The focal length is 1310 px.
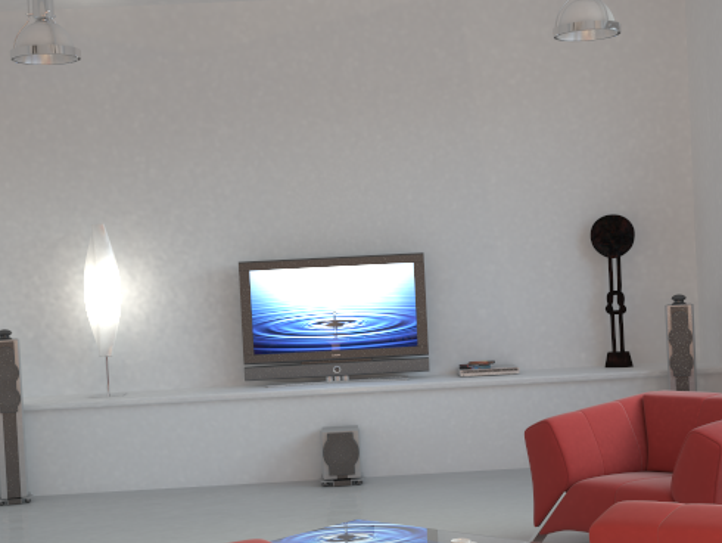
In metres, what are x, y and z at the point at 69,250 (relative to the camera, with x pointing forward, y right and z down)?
(9.79, -2.16, -0.16)

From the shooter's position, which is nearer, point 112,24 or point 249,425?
point 249,425

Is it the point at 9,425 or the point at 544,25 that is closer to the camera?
the point at 9,425

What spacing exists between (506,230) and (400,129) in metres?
1.10

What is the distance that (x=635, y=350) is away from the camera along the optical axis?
9.84 m

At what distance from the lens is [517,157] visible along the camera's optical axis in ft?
32.3

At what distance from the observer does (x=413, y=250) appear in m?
9.82

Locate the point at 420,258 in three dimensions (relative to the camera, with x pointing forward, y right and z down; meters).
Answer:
(9.58, 0.44, -0.09)

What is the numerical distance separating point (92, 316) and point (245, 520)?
237cm

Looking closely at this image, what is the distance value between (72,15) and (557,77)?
3634 mm

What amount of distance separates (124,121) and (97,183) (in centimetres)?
50

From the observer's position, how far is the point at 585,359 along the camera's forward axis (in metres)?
9.84

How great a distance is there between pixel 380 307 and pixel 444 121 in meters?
1.49

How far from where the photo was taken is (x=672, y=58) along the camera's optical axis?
32.3ft

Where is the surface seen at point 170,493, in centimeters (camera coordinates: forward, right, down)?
(896, -131, 152)

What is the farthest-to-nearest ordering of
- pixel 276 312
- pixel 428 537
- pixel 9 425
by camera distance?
pixel 276 312 → pixel 9 425 → pixel 428 537

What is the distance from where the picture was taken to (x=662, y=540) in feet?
12.5

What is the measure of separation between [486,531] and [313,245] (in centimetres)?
335

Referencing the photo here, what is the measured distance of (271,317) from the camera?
9566 millimetres

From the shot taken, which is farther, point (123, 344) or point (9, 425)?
point (123, 344)

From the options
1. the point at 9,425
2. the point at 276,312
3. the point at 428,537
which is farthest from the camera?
the point at 276,312

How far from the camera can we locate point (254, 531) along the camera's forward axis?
7431mm

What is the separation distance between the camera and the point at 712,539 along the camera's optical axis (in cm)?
367
